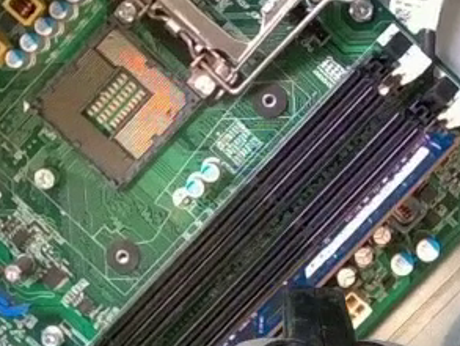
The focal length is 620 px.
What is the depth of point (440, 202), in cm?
21.5
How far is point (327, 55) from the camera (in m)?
0.211
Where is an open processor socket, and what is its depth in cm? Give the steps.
Position in the image: (121, 101)
Opposite edges: (73, 64), (161, 145)
Apparent size = √((161 - 73)² + (145 - 64)²) = 120 px
Real size ≈ 4.0 cm
Distance = focal length · real size / apparent size = 620 · 4.0 / 120 = 20.7 cm
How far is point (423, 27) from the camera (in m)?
0.209
